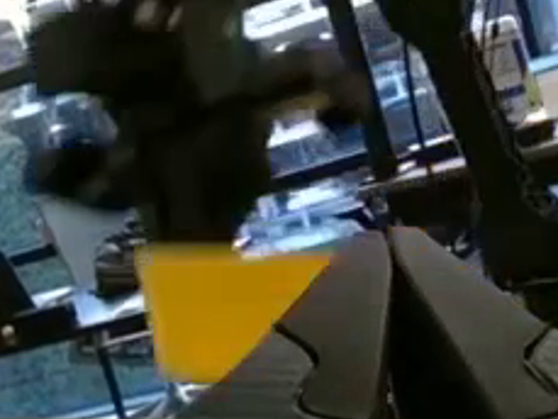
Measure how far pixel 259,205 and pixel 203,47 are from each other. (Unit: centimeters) 8.1 centimeters
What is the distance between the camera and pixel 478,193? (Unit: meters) 0.670 meters
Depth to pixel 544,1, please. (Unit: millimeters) 3006 millimeters
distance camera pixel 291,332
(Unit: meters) 0.073 meters
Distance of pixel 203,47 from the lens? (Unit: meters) 0.360 meters
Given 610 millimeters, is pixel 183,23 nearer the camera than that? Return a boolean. True
